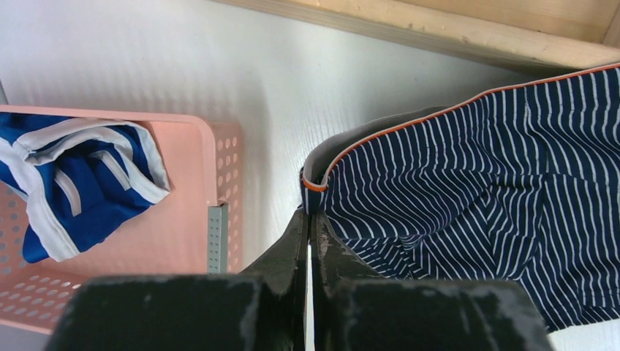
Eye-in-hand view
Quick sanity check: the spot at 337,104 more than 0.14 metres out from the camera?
Yes
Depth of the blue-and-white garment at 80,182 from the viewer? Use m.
0.288
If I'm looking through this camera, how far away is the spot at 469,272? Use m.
0.269
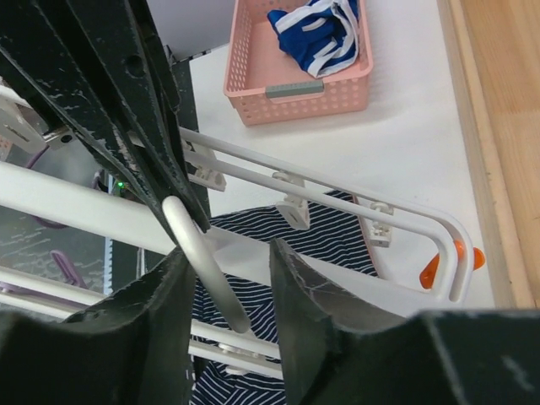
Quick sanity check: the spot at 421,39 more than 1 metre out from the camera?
No
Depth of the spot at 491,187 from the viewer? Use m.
0.409
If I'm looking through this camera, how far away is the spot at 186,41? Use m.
0.780
